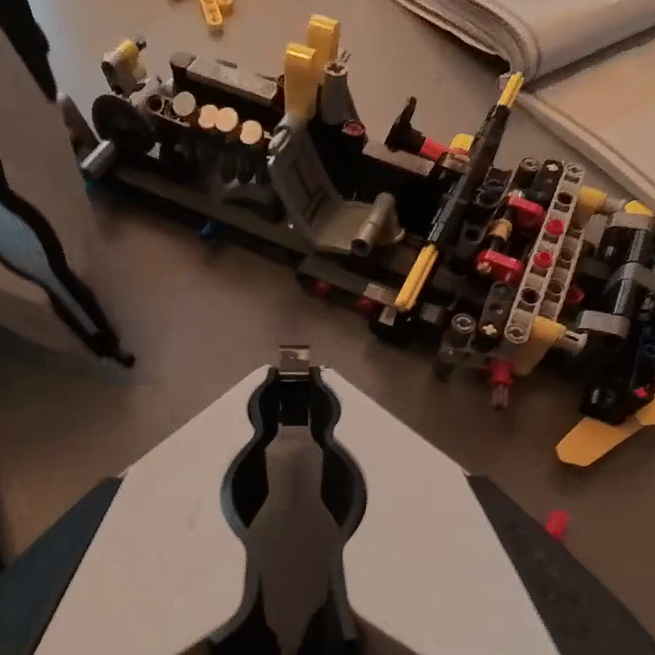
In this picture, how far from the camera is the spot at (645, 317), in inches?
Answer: about 7.2 in
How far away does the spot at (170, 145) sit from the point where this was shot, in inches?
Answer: about 8.7 in
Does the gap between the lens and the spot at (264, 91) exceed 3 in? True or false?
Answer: true
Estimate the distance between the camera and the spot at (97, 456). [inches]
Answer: about 6.4 in
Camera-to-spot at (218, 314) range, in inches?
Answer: about 7.8 in
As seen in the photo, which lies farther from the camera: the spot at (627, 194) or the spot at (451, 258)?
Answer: the spot at (627, 194)
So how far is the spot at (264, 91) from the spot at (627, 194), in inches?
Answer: about 6.3 in
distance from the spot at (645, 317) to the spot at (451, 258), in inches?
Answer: about 2.6 in
